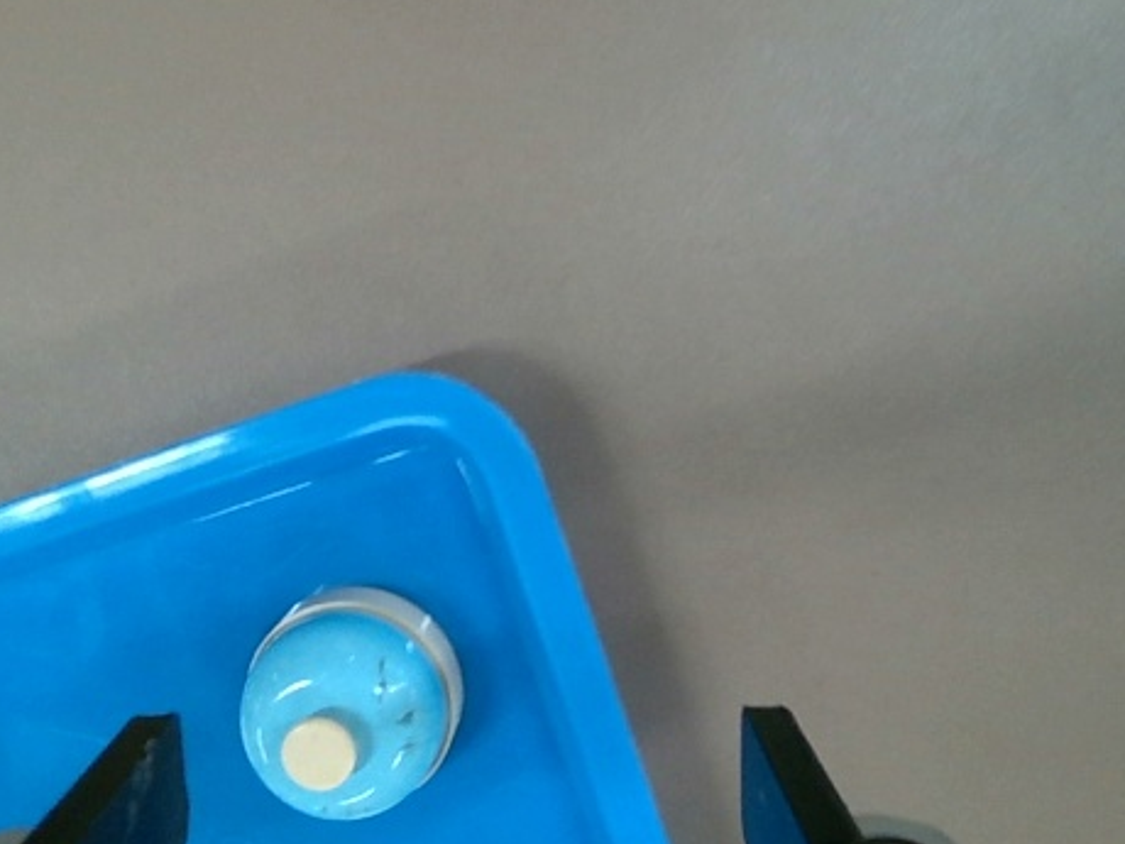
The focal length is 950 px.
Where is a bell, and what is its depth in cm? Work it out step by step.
Pixel: (346, 703)
Opposite edges: (299, 808), (404, 597)
Size in pixels = √((404 − 299)² + (808 − 597)²) = 236 px
Actual size ≈ 6.3 cm
Depth = focal length × actual size / size in pixels = 950 × 6.3 / 236 = 25.4 cm
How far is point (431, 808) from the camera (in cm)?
29.2
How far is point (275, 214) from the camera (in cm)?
28.2
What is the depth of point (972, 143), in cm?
26.1
